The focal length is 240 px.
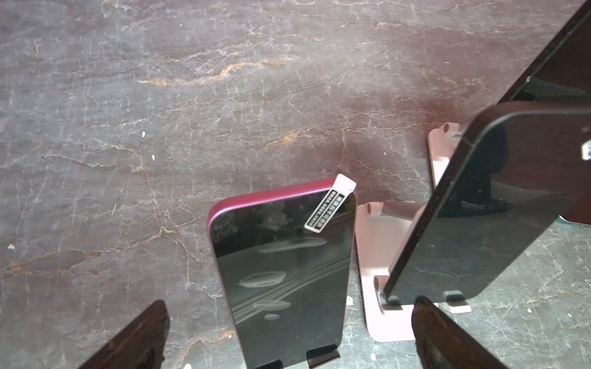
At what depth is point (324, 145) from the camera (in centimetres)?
27.1

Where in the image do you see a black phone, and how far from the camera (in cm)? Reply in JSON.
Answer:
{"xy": [491, 220], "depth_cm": 12.8}

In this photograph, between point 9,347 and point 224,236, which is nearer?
point 224,236

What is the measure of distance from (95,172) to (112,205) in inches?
1.56

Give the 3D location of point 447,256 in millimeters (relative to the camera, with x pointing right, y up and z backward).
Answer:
(89, -39, -148)

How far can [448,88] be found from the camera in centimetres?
30.7

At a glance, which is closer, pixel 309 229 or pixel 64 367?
pixel 309 229

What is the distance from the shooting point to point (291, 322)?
159mm

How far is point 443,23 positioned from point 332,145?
24.9cm

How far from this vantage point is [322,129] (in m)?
0.277

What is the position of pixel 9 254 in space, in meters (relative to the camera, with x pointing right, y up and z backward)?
(-0.255, -0.058, -0.215)

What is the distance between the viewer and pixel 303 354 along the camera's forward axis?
0.187 meters

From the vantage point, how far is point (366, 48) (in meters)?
0.317

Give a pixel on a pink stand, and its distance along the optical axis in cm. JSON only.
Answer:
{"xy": [373, 258], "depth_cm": 23.4}

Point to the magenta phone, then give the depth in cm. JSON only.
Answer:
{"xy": [284, 276], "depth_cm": 13.4}

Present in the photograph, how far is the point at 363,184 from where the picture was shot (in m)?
0.261

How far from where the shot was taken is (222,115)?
0.892ft

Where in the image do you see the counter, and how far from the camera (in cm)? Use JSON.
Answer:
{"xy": [95, 145], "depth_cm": 25.0}

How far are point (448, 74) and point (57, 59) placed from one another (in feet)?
1.569

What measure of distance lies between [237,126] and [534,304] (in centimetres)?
33.2

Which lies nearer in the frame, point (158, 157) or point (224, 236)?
point (224, 236)
